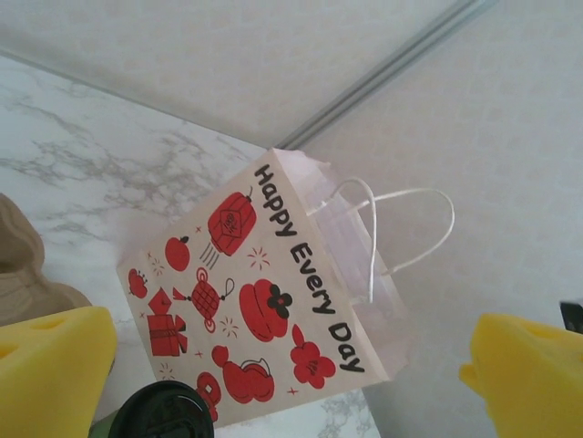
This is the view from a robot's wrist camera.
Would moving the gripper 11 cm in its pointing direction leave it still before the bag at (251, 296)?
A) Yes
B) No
A)
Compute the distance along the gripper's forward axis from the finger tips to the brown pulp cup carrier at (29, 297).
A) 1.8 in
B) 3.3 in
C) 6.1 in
C)
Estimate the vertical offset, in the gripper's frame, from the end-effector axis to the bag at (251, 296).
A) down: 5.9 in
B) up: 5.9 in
A)
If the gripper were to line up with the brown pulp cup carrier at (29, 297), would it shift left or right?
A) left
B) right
A)
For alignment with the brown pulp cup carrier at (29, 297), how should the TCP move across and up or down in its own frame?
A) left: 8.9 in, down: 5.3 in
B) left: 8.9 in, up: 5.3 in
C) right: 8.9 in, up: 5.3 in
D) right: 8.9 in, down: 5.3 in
A)
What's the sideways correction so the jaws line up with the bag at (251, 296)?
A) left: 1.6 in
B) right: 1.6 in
A)
